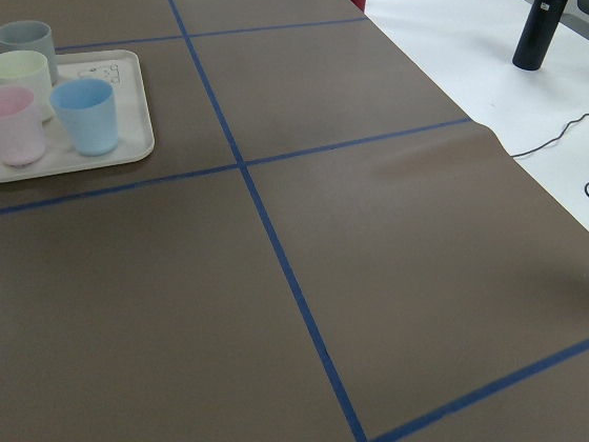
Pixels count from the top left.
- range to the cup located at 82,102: 66.2 cm.
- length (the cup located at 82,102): 10.3 cm.
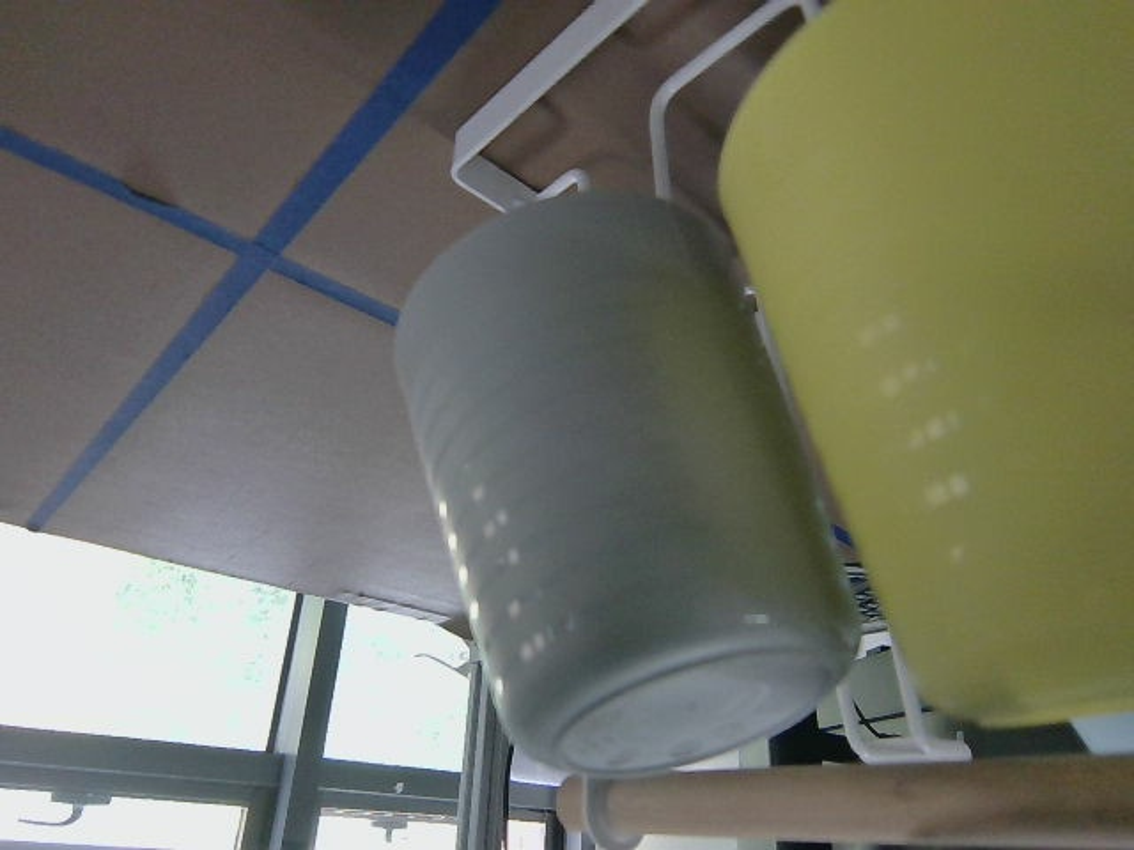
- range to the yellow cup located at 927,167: 8.9 cm.
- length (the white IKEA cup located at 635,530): 9.6 cm.
